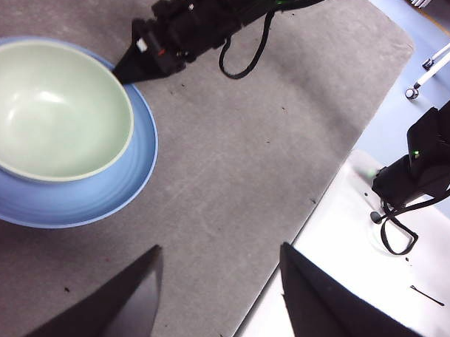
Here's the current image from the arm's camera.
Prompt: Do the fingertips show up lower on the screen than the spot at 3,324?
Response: No.

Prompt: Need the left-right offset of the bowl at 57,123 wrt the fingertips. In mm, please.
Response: Estimate: 166 mm to the left.

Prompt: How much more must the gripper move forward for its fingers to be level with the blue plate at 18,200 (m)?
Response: Close to 0.158 m.

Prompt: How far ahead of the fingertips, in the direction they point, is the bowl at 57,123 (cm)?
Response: 22.7 cm or so.

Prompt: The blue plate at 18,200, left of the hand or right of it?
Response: Left for the blue plate at 18,200.

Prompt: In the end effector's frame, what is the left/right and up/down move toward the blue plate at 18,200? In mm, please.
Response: It's 177 mm to the left and 52 mm down in the gripper's frame.

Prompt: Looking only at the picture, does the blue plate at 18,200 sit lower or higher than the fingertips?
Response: The blue plate at 18,200 is higher in the picture.

